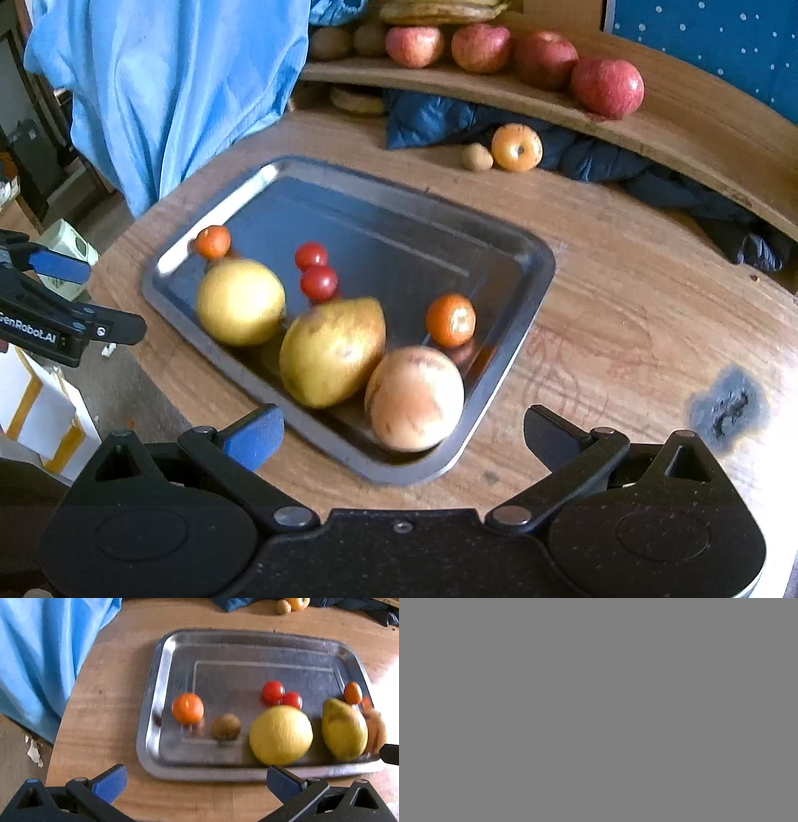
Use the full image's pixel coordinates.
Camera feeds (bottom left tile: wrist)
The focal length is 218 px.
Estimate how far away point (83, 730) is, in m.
0.236
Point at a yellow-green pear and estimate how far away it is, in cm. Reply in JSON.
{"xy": [343, 730], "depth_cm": 17.5}
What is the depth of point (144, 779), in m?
0.207
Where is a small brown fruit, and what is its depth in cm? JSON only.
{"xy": [283, 606], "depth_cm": 30.9}
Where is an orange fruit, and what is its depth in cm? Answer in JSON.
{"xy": [187, 708], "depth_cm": 21.7}
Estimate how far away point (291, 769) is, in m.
0.192
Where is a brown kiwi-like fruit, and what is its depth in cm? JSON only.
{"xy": [225, 727], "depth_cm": 21.1}
